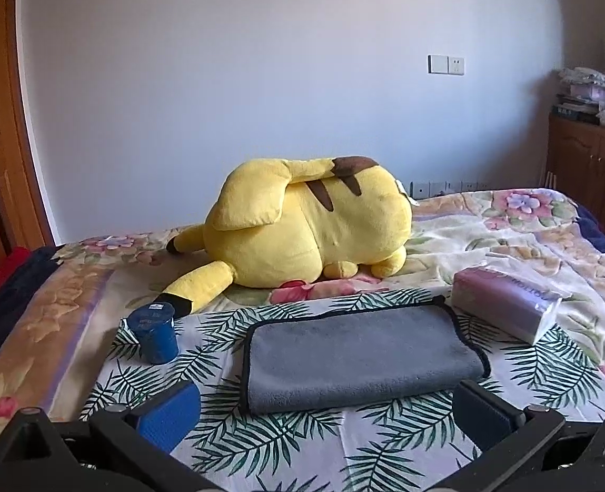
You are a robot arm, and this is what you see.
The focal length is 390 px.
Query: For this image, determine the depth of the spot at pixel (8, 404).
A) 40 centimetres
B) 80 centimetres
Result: A
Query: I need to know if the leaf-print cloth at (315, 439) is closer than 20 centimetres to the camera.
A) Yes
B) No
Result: B
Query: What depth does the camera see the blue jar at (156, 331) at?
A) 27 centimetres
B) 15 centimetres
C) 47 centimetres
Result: C
